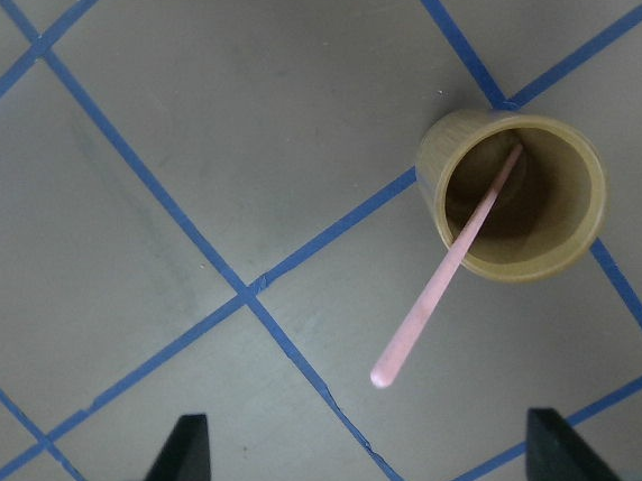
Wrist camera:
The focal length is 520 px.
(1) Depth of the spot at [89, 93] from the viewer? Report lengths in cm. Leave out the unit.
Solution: 38.6
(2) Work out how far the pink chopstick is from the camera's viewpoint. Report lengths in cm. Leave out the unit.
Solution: 22.0
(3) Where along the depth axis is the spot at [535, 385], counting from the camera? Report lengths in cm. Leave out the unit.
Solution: 41.5
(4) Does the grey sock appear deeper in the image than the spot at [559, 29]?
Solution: Not in the image.
